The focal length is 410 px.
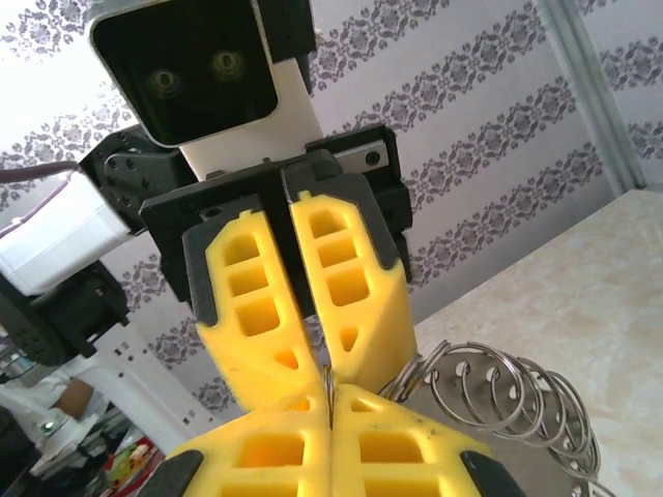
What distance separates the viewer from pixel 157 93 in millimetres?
114

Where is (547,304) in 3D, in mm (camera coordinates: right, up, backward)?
(318, -77, -597)

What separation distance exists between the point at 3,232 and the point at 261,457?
1.265ft

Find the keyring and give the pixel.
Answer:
[517,399]

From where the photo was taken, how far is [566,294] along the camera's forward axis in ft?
1.939

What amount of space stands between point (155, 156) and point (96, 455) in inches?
51.29

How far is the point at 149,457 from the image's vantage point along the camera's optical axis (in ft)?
2.930

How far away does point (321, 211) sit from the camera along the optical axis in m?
0.124

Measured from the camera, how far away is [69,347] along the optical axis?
0.386 meters

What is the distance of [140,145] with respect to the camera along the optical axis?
0.238 m

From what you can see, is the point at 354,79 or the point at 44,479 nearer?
the point at 354,79

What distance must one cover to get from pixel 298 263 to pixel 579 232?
70.2 cm

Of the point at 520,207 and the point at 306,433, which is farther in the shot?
the point at 520,207

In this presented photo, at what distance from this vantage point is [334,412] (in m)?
0.077

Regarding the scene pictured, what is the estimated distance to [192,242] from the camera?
125 mm

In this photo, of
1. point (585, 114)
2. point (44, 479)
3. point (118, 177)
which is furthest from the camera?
point (44, 479)

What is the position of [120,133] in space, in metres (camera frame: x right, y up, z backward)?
(-0.129, 0.073, -0.248)

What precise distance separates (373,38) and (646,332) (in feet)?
1.873
